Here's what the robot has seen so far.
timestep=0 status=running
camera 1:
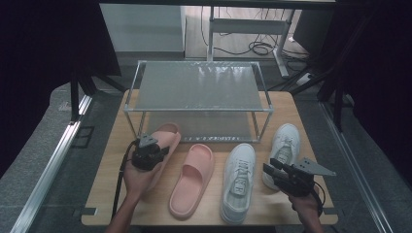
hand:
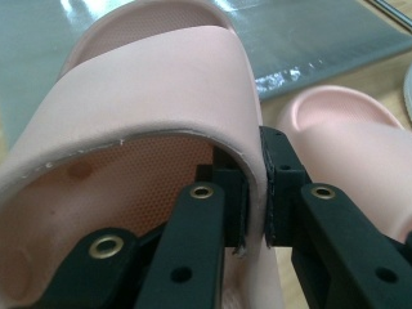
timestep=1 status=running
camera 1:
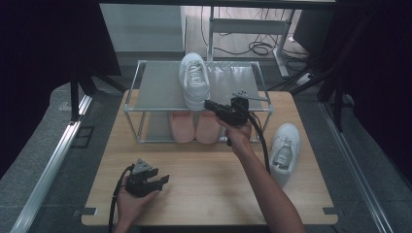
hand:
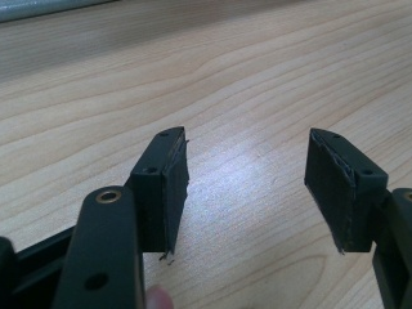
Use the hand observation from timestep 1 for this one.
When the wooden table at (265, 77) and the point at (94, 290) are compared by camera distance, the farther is the wooden table at (265, 77).
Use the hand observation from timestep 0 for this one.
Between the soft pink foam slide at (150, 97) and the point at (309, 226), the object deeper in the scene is the soft pink foam slide at (150, 97).
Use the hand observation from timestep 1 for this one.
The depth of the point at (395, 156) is 15.5 cm.
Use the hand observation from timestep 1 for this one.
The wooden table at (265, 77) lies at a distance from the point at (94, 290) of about 15.3 cm.
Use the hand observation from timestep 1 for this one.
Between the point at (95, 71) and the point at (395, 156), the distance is 17.9 cm.
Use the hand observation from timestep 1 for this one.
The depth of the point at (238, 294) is 11.2 cm.
